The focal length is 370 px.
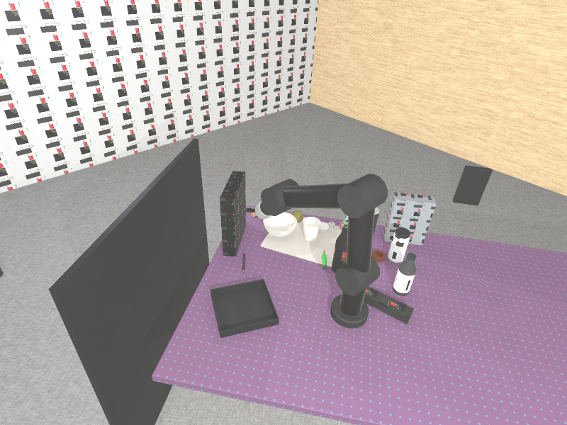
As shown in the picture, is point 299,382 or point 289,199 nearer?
point 299,382

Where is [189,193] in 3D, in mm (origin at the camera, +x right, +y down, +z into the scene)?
(-417, -83, 1649)

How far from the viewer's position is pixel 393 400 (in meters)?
1.04

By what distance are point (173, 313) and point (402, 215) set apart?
1.09 meters

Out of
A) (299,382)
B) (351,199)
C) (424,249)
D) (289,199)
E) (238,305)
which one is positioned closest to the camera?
(351,199)

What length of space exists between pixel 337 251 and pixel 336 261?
4.9 cm

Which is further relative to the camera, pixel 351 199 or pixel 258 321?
pixel 258 321

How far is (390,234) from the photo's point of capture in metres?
1.60

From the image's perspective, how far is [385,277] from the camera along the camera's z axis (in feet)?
4.72

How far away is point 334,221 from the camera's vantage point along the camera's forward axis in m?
1.73

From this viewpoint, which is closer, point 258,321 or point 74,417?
point 258,321

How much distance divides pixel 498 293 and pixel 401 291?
1.255 feet

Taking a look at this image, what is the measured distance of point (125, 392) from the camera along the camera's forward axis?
1330 millimetres

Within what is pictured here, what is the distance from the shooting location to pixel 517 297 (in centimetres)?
138.6

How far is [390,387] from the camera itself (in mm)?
1071

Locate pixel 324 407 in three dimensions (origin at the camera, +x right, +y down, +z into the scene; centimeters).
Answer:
(11.3, 53.3, 101.4)

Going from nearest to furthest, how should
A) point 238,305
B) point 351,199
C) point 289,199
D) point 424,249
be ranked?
point 351,199, point 289,199, point 238,305, point 424,249

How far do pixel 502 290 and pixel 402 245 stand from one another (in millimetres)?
403

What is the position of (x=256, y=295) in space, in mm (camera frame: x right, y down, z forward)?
(-95, 295, 1329)

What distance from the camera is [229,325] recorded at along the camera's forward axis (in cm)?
121.6

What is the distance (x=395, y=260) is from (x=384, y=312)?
0.28 meters

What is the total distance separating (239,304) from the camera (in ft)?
4.24

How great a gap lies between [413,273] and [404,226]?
31.0 centimetres
